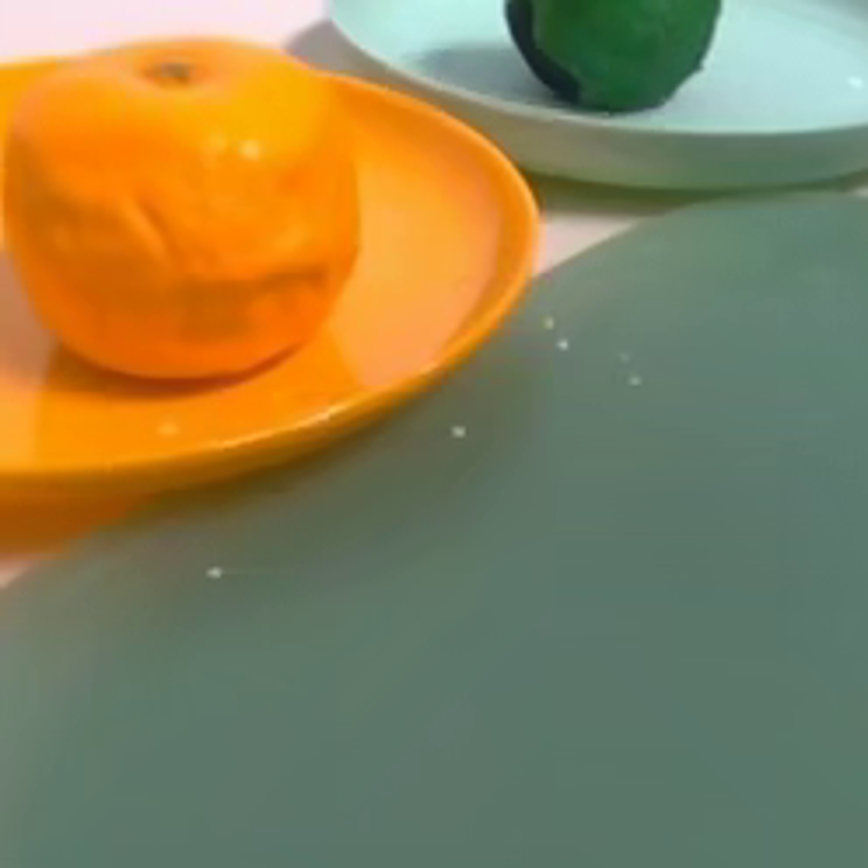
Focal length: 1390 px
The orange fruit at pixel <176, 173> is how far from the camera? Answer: 254 mm.
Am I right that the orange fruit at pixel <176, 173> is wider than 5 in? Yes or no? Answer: No.
